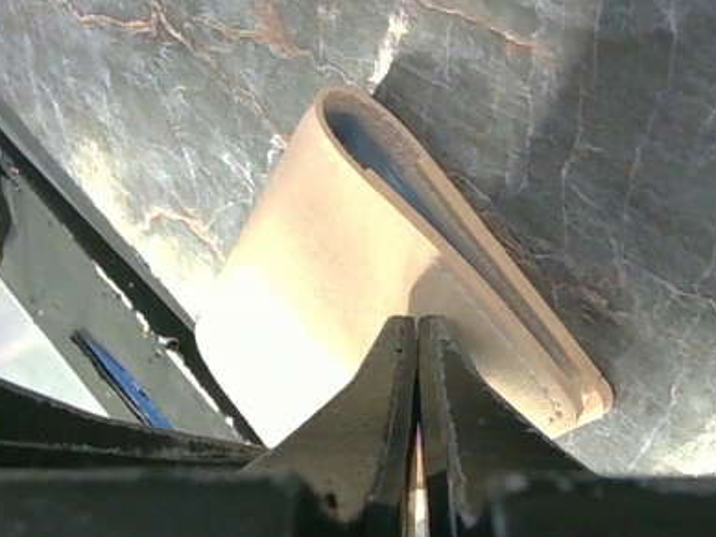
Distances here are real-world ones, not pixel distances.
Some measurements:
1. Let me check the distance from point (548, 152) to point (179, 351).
~0.212 metres
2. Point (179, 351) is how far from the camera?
~0.309 metres
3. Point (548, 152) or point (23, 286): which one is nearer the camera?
point (548, 152)
